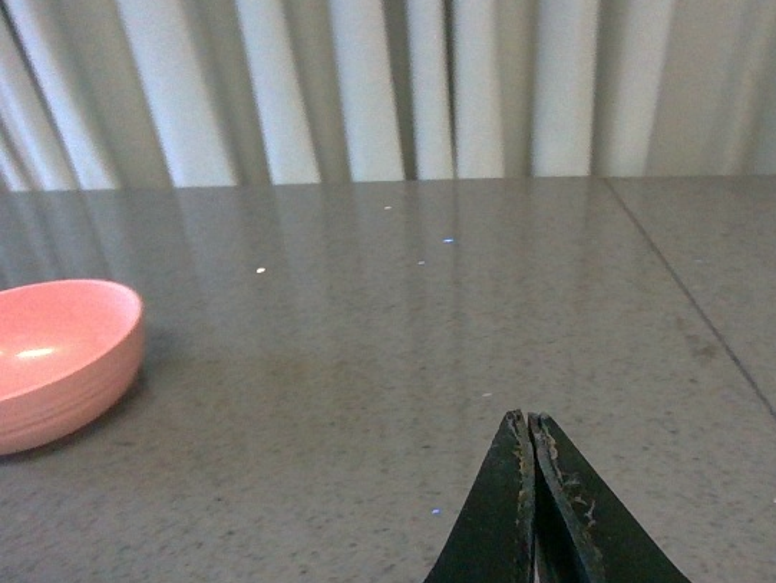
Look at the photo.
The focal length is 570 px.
With 20 centimeters more along my pointing direction, would I still be short of the bowl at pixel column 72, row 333? (yes/no)
Answer:
Yes
Left or right: which way must the jaws travel to line up with the bowl?
Answer:
Hmm, left.
